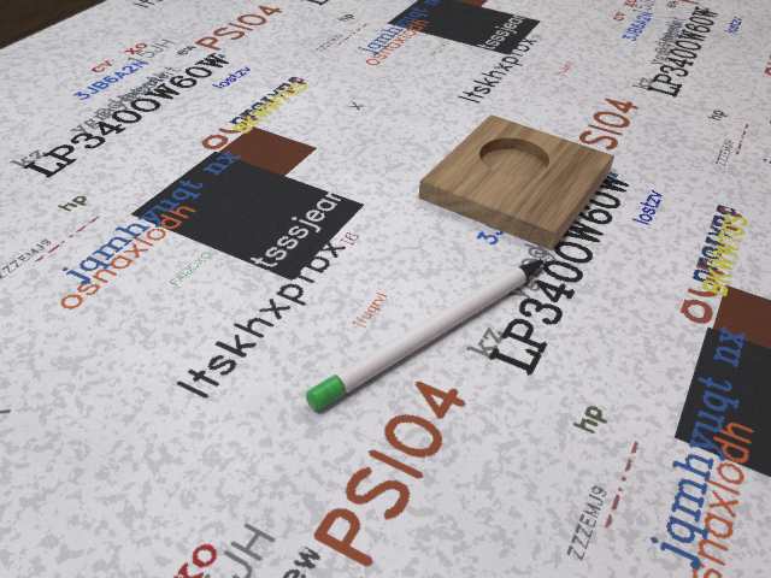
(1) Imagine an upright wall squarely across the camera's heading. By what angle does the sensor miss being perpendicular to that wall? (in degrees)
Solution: 47°
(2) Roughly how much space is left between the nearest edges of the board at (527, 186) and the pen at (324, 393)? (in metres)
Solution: 0.009 meters
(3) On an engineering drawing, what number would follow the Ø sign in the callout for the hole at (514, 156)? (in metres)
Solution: 0.033 meters
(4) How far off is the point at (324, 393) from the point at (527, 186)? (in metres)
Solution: 0.145 meters
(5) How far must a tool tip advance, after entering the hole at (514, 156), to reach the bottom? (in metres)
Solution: 0.006 meters
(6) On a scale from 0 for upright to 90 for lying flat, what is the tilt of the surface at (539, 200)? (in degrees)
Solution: 90°
